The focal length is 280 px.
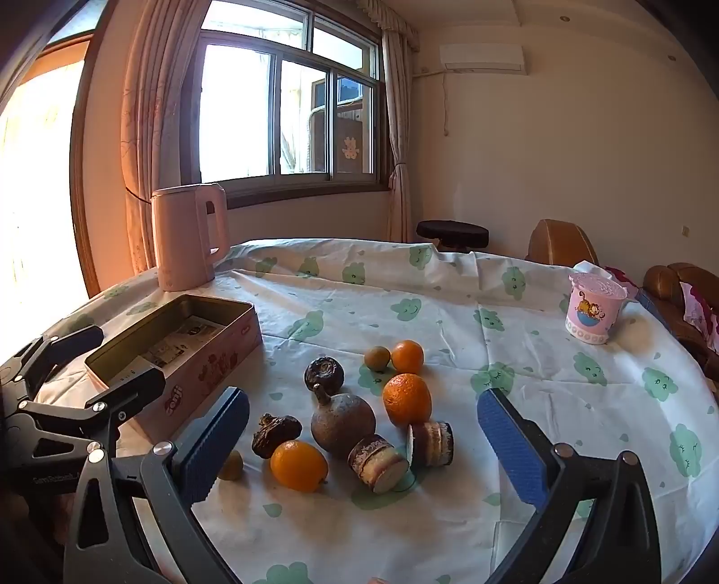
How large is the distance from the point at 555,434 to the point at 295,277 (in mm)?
462

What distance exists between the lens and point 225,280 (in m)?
0.516

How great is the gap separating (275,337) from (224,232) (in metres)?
0.299

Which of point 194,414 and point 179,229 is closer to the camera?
point 194,414

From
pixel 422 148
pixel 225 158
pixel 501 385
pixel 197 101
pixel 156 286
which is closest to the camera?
pixel 501 385

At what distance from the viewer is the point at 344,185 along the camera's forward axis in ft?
6.187

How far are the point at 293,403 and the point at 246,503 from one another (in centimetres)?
10.9

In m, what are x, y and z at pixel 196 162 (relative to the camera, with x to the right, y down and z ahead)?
(-0.789, -0.701, 1.002)

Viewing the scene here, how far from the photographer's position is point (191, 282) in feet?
1.620

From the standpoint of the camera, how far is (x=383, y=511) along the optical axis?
146mm

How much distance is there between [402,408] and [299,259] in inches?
16.02

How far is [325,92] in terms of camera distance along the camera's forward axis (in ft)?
5.082

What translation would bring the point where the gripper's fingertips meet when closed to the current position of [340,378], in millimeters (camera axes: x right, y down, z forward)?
(-21, 27, 121)

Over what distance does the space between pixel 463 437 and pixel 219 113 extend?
1.645 metres

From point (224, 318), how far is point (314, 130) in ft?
5.969

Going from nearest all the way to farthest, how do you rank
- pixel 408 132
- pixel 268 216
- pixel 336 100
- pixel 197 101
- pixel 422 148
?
1. pixel 197 101
2. pixel 268 216
3. pixel 336 100
4. pixel 408 132
5. pixel 422 148

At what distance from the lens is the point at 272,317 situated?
384 millimetres

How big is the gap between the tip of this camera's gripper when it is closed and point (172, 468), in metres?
0.093

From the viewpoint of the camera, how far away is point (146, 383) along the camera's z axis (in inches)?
4.31

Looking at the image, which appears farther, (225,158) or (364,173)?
(364,173)

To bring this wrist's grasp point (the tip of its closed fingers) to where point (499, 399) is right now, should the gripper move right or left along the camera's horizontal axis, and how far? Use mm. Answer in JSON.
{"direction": "right", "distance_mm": 49}

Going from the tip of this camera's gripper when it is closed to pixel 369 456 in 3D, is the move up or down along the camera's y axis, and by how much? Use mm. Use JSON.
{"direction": "down", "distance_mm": 58}

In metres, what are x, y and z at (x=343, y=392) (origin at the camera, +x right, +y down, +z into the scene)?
(-0.017, 0.079, 0.254)

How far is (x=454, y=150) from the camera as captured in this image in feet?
7.015

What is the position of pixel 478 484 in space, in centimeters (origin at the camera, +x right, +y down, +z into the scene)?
(8.4, 12.6, 15.7)

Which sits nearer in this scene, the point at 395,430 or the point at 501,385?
the point at 395,430

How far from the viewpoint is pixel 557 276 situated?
1.362ft
